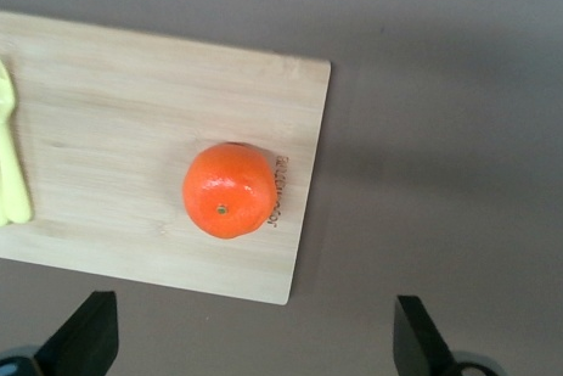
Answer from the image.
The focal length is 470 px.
- the orange width across: 7.1 cm.
- the orange depth from viewpoint: 35.8 cm.
- the pale board depth value: 39.7 cm.
- distance from the orange located at (229, 191) to the pale board located at (118, 107): 12.5 cm.
